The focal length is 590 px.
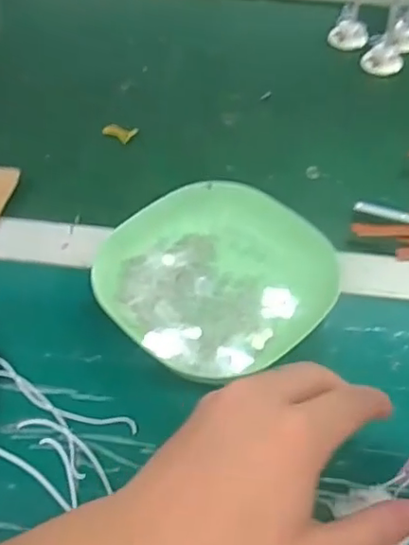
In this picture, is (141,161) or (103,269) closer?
(103,269)

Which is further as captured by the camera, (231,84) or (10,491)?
(231,84)

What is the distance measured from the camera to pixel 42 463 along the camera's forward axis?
1.076 feet

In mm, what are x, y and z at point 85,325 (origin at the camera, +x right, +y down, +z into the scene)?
(-78, 35, 391)

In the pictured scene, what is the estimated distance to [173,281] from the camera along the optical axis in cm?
40.1

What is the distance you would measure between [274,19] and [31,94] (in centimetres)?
27.2

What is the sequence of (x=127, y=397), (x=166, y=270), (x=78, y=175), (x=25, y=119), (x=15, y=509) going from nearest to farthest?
(x=15, y=509), (x=127, y=397), (x=166, y=270), (x=78, y=175), (x=25, y=119)

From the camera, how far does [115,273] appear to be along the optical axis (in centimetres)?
39.5

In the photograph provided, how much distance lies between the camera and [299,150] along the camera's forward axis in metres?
0.52

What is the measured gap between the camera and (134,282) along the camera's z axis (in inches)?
15.60

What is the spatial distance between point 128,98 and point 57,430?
34.3 centimetres

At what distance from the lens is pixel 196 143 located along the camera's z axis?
52.8 cm

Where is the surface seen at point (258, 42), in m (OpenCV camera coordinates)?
(0.057, -0.238, 0.633)

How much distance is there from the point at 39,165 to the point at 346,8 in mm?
363

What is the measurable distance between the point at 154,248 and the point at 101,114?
0.20 m

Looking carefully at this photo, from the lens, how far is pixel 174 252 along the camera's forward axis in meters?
0.42

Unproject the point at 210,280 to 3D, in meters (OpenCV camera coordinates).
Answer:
(0.004, 0.006, 0.405)

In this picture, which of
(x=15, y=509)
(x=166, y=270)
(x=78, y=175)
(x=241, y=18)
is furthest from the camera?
(x=241, y=18)

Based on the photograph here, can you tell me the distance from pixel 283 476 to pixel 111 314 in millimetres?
177

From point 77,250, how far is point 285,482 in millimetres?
264

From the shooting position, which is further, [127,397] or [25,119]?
[25,119]

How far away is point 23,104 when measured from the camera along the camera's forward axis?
571 millimetres

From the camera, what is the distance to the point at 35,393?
0.35 meters
